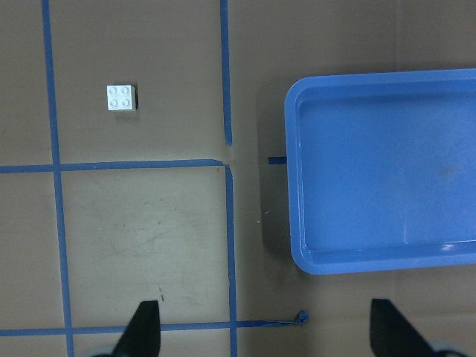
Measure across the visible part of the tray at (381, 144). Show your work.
True size ≈ 26.3 cm
Edges: (379, 73), (388, 268)
Apparent size = √((388 - 379)² + (268 - 73)²) = 195 px
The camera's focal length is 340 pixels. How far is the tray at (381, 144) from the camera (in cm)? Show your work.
Distance from the camera = focal length · true size / apparent size = 340 · 26.3 / 195 = 45.9 cm
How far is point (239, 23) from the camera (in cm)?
47.1
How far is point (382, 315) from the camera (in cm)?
13.2
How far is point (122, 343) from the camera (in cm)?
11.2
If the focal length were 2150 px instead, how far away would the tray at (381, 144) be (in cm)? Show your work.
Distance from the camera = focal length · true size / apparent size = 2150 · 26.3 / 195 = 290.0 cm
